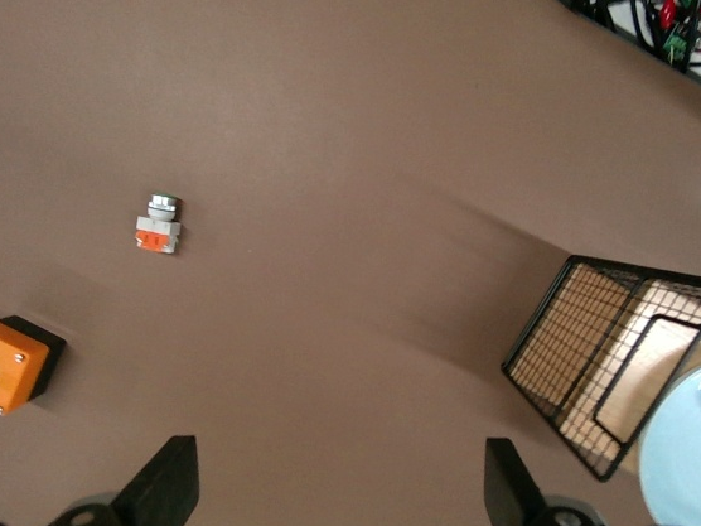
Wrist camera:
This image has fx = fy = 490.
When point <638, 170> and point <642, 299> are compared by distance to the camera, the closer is point <642, 299>.
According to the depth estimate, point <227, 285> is 0.570 m from the camera.
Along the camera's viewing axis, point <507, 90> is 0.536 m out.
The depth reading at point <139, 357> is 0.583 m.
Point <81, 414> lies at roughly 0.593 m from the camera.
